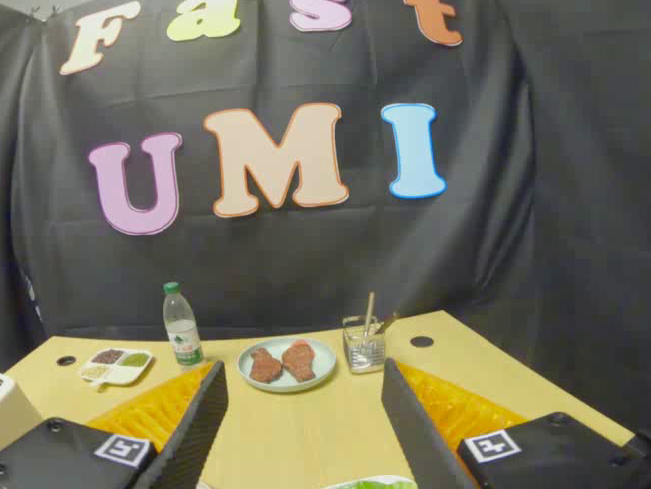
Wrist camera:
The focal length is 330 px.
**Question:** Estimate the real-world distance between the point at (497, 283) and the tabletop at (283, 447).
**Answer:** 0.930 m

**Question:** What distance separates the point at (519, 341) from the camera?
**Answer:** 1.042 m

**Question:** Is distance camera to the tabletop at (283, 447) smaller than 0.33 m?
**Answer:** no

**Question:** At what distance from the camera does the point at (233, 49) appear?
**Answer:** 0.807 m

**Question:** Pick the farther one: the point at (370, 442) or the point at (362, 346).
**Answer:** the point at (362, 346)

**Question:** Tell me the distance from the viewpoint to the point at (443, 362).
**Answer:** 0.669 m

